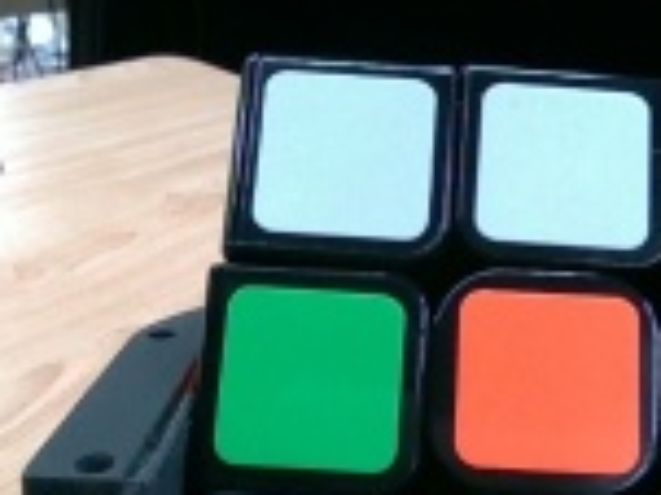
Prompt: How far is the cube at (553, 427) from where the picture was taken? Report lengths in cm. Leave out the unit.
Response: 8.0

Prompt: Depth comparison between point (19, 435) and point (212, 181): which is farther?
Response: point (212, 181)

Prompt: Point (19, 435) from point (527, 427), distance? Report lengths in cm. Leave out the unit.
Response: 25.0

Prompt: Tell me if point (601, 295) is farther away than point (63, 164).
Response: No

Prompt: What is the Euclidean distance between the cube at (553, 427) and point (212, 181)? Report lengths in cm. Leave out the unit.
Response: 43.3

